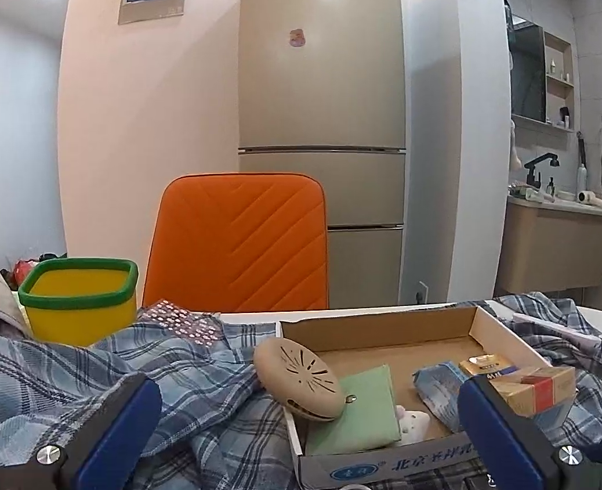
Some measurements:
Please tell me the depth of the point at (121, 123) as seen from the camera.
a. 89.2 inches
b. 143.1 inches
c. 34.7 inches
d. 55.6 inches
d
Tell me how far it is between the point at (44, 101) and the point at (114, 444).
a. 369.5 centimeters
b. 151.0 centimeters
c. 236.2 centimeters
a
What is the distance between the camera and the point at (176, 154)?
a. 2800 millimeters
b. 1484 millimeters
b
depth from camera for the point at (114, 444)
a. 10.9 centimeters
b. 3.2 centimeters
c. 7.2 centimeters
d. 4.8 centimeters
c
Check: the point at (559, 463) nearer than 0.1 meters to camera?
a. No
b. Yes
b
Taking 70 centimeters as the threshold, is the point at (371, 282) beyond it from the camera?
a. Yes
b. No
a
